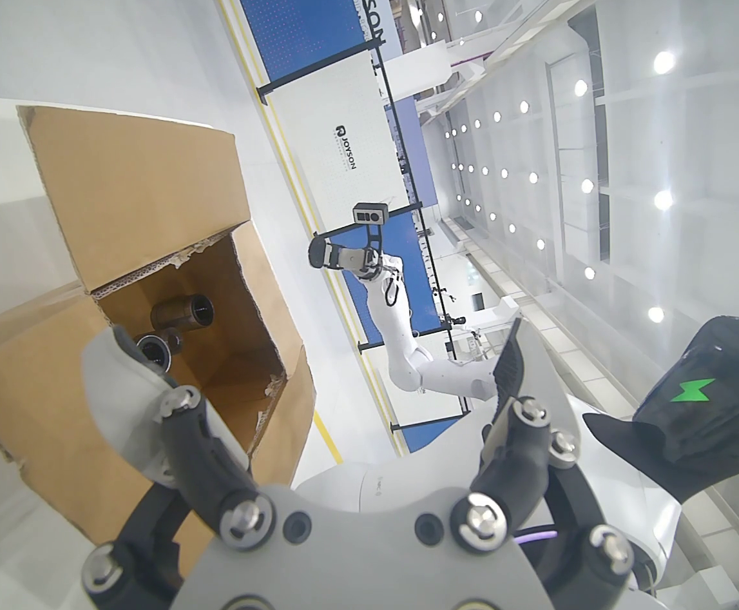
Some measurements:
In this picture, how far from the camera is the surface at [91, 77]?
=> About 107.5 centimetres.
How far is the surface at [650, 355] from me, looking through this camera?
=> The surface at [650, 355] sits about 493.4 centimetres away.
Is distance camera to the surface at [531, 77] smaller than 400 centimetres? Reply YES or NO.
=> NO.
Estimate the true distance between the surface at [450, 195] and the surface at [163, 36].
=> About 750.3 centimetres, straight-line.
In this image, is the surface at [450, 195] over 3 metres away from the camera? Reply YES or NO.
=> YES.
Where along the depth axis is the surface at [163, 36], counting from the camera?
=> Roughly 157.5 centimetres.
